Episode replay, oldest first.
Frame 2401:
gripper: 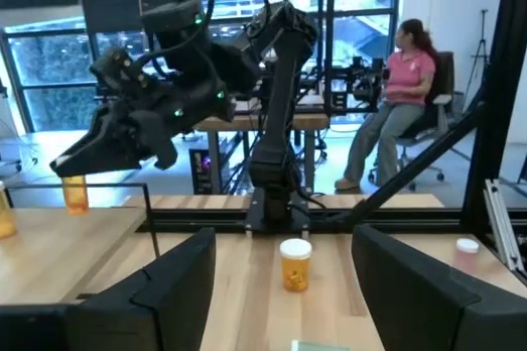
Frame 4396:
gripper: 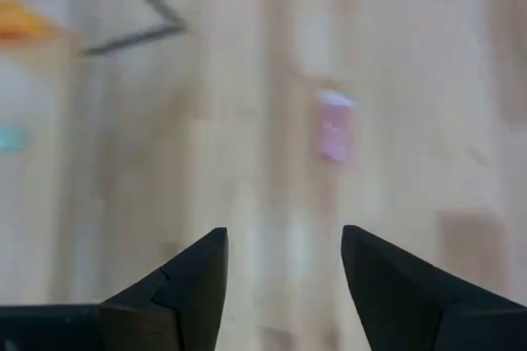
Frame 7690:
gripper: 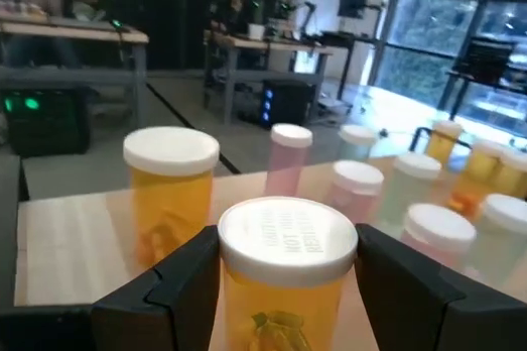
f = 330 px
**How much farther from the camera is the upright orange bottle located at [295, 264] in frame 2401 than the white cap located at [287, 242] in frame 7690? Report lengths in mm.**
367

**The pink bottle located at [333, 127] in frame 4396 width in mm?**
31

